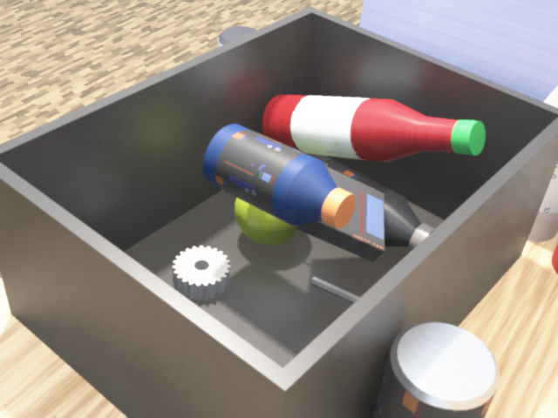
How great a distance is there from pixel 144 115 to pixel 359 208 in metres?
0.210

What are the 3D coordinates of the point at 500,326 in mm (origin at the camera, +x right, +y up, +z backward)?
(204, -108, -660)

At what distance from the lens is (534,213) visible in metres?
0.690

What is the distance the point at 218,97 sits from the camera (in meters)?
0.701

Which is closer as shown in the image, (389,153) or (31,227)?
(31,227)

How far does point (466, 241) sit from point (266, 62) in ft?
1.010

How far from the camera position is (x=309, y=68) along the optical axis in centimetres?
79.6

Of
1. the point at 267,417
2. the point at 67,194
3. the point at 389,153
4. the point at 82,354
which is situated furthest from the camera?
the point at 389,153

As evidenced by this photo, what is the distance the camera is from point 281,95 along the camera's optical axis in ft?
2.512

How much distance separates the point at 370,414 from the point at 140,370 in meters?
0.181

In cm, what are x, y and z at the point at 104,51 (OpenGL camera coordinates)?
(-55.9, 50.3, -228.7)

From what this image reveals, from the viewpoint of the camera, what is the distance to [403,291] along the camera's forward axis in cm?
46.8

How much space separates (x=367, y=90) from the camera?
75.7cm

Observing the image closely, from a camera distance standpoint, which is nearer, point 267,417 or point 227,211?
point 267,417

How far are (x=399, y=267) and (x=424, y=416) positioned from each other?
100 millimetres

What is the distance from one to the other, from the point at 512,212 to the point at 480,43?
0.487 m

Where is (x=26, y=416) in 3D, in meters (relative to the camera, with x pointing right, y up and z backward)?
(-0.195, -0.161, -0.553)

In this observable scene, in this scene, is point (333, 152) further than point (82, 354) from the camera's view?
Yes

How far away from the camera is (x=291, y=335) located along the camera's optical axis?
0.630 meters

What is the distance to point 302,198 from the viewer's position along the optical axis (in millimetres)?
566

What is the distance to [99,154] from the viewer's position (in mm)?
610

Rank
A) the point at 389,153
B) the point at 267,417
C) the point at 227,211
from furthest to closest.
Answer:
the point at 227,211
the point at 389,153
the point at 267,417

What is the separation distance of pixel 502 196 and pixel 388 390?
7.08 inches
